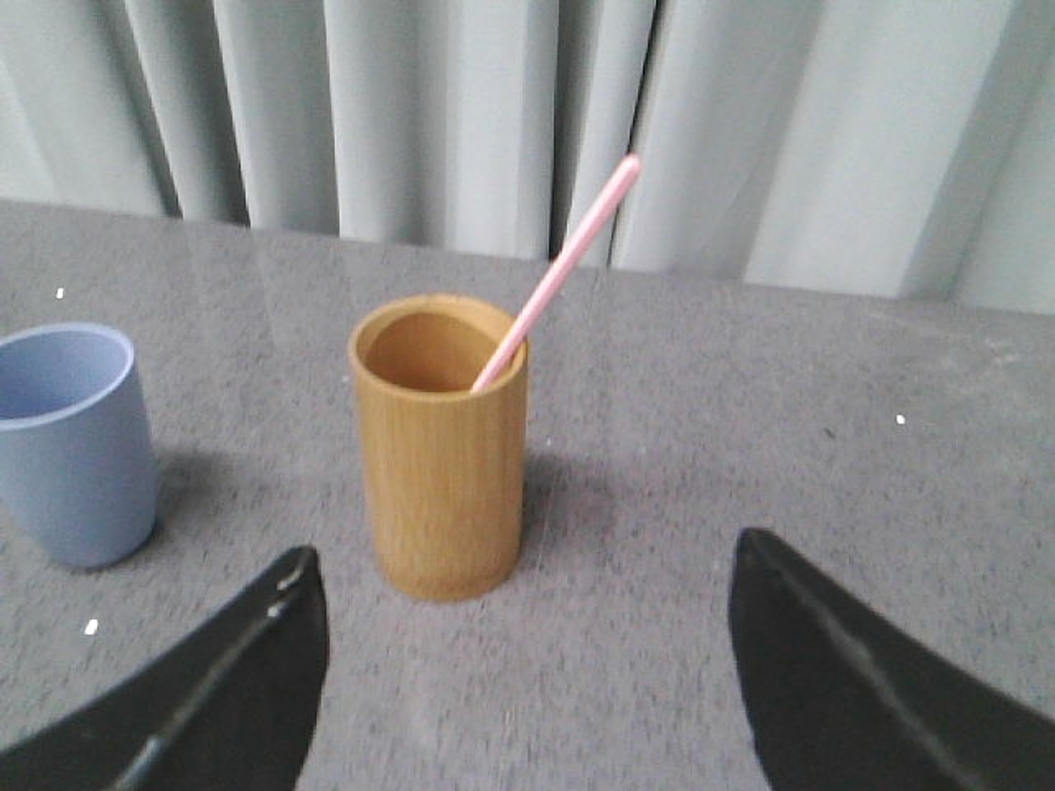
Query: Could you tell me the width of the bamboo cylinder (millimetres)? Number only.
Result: 74
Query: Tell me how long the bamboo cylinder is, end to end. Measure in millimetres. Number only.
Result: 149
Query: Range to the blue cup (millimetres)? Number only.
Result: 367
